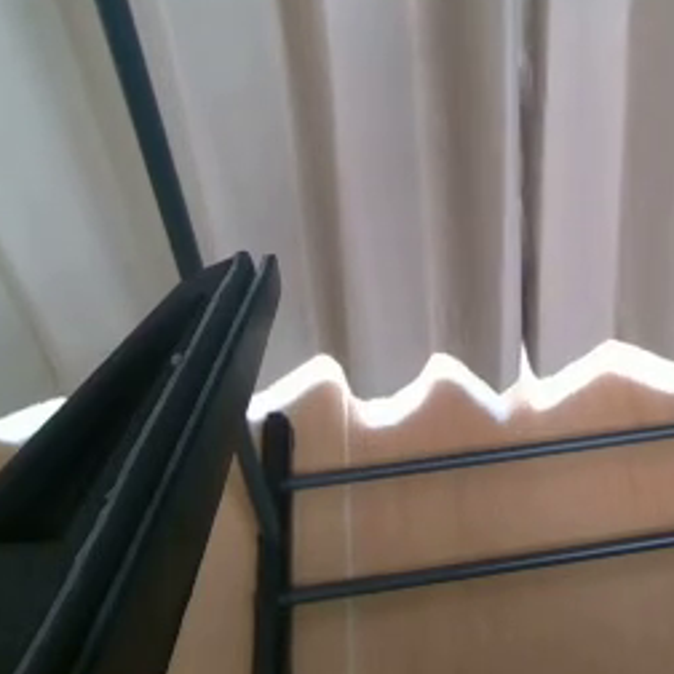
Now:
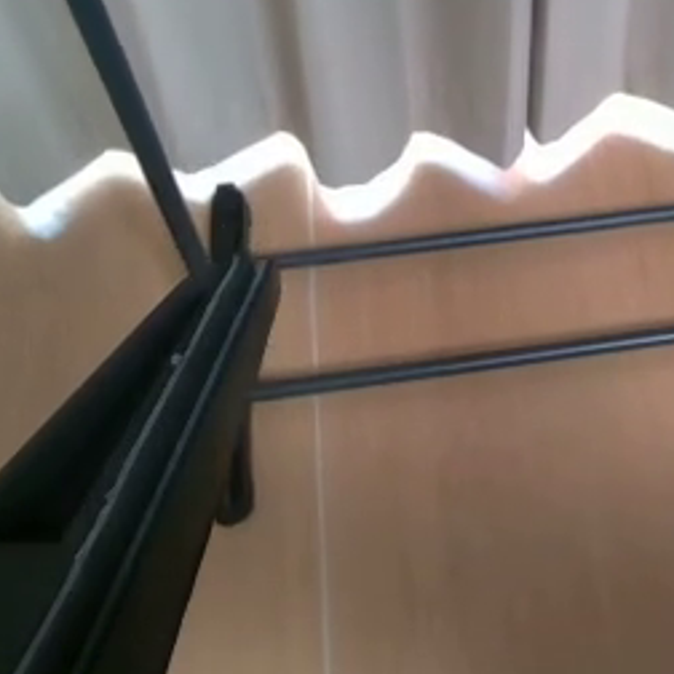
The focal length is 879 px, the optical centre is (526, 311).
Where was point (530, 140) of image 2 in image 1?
[528, 363]
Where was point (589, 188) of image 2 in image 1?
[586, 416]
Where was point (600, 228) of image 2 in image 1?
[596, 447]
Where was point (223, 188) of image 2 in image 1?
[272, 415]
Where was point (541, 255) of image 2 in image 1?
[545, 471]
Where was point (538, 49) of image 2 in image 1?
[540, 301]
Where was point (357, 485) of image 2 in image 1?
out of view
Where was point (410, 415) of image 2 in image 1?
[433, 616]
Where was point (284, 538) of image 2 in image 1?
out of view
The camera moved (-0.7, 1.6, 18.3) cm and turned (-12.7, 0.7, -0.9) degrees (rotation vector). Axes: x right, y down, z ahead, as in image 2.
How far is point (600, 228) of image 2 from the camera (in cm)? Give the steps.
Same point in image 1: (596, 447)
Lens distortion: small
Corrected for the turn = (596, 447) rotated by (12.7, -0.7, 0.9) degrees = (584, 252)
Shift in y = 252 − 228 = 24 px
Pixels from centre = 252 − 311 = -59 px
Depth = (focal length × move down − pixels from centre × move ahead) ÷ shift = (879 × 1.6 − (-59) × 18.3) ÷ 24 = (1406.4 − (-1079.7)) ÷ 24 = 2486.1 ÷ 24 = 103.6 cm
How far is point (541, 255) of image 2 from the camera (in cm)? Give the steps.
Same point in image 1: (545, 471)
Lens distortion: small
Corrected for the turn = (545, 471) rotated by (12.7, -0.7, 0.9) degrees = (533, 275)
Shift in y = 275 − 255 = 20 px
Pixels from centre = 275 − 311 = -36 px
Depth = (focal length × move down − pixels from centre × move ahead) ÷ shift = (879 × 1.6 − (-36) × 18.3) ÷ 20 = (1406.4 − (-658.8)) ÷ 20 = 2065.2 ÷ 20 = 103.3 cm
